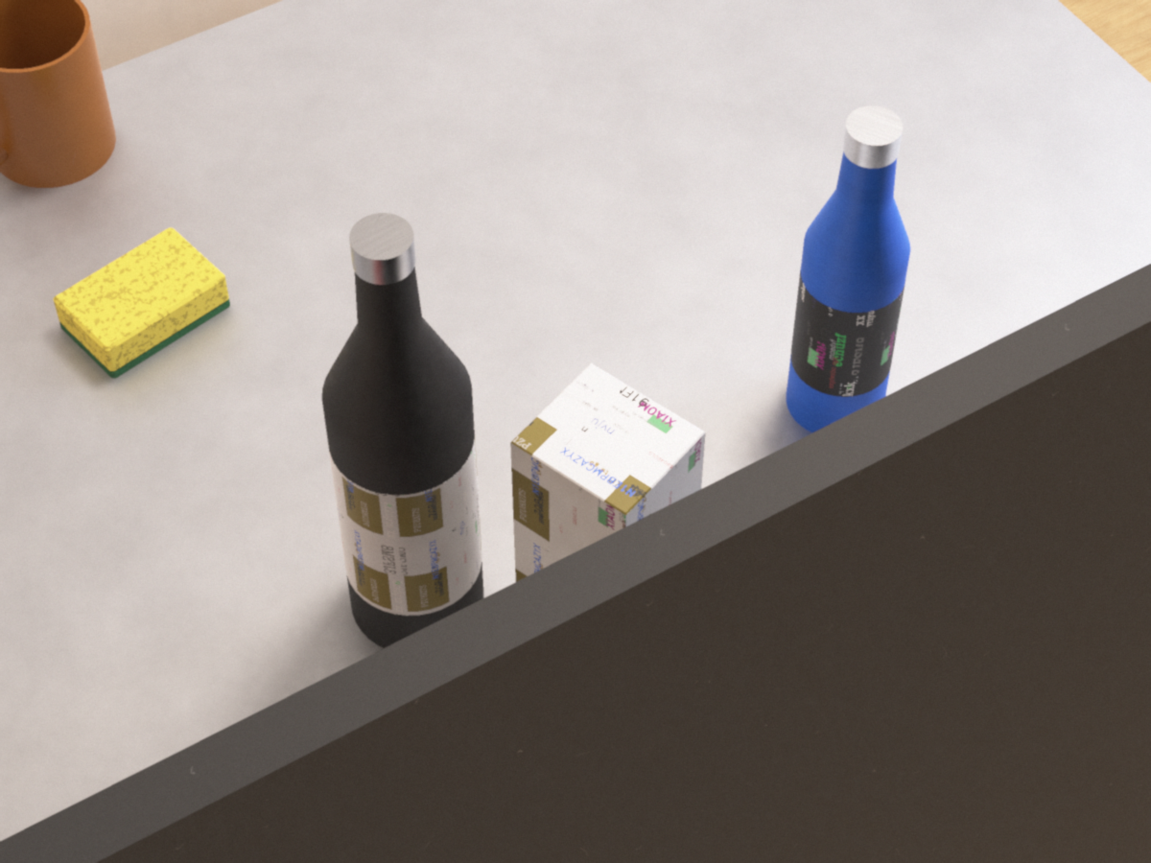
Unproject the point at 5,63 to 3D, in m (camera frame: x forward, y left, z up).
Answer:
(1.491, 0.377, 0.243)

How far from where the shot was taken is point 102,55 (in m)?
1.81

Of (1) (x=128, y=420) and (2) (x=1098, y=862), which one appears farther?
(1) (x=128, y=420)

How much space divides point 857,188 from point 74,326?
0.50m

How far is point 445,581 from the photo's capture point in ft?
3.98

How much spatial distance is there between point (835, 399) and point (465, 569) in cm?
25.5

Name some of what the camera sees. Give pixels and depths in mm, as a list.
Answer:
- bottle (401, 449): 1114 mm

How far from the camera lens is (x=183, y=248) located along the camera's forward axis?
4.634ft

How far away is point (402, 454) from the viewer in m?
1.12

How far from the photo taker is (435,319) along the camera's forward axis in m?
1.42

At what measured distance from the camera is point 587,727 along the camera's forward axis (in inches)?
28.67

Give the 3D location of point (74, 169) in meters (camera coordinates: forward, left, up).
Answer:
(1.480, 0.329, 0.172)

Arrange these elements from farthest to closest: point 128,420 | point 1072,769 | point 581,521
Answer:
point 128,420 > point 581,521 > point 1072,769

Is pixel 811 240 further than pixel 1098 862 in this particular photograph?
Yes

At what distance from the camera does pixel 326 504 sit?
132.5 centimetres

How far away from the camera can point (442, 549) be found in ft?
3.91

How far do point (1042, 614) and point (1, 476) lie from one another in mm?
702

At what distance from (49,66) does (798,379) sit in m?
0.51
